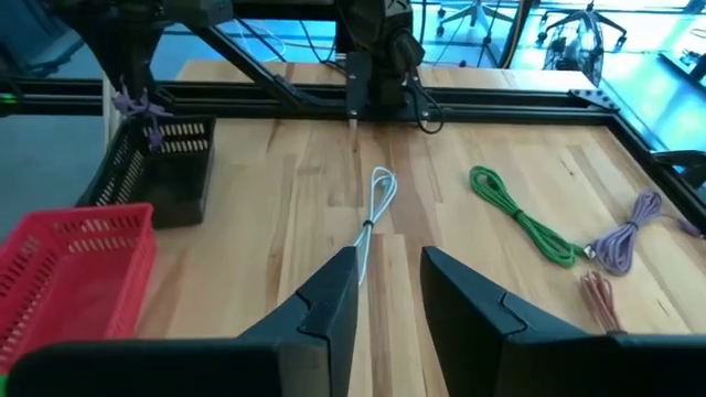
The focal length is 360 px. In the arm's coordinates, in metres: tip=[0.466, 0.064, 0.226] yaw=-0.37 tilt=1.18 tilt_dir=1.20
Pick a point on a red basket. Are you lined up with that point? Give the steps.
Red basket: pixel (77, 255)
Going straight down, the gripper lands: below the picture
Gap right in the picture: about -0.300 m
Gap up in the picture: about 0.159 m
Picture right, in the arm's axes = (cos(yaw), sin(yaw)) = (cos(-0.37), sin(-0.37)) = (0.932, -0.362)
Picture up, in the arm's axes = (-sin(yaw), cos(yaw)) = (0.362, 0.932)
Move = gap right * picture right + gap up * picture up = -0.300 * (0.932, -0.362) + 0.159 * (0.362, 0.932) = (-0.222, 0.257) m
New position = tip + move = (0.466, 0.064) + (-0.222, 0.257) = (0.244, 0.321) m
Length of the move = sqrt((-0.222)^2 + 0.257^2) = 0.340 m
Lined up (within 0.02 m)? 0.340 >= 0.02, so no
